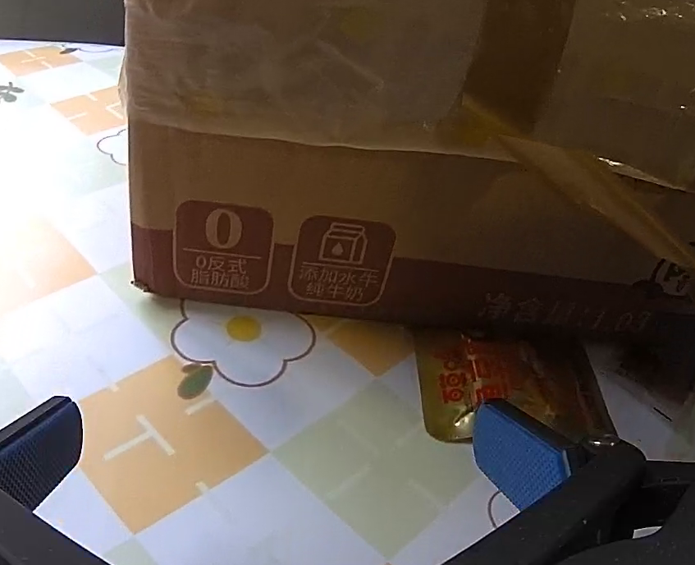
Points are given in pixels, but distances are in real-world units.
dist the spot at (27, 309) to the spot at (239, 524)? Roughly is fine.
About 13 cm, straight-line.

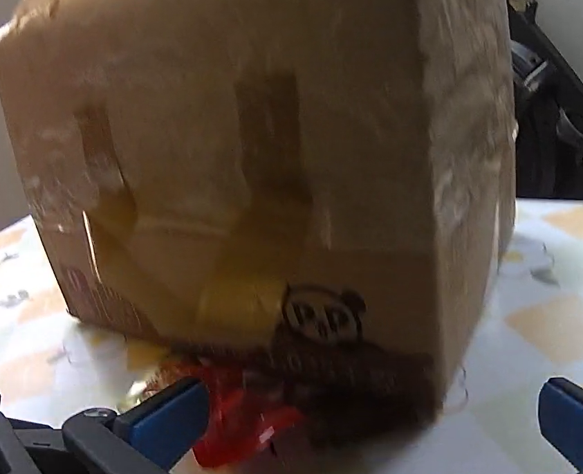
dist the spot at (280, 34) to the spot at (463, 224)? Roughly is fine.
About 11 cm, straight-line.

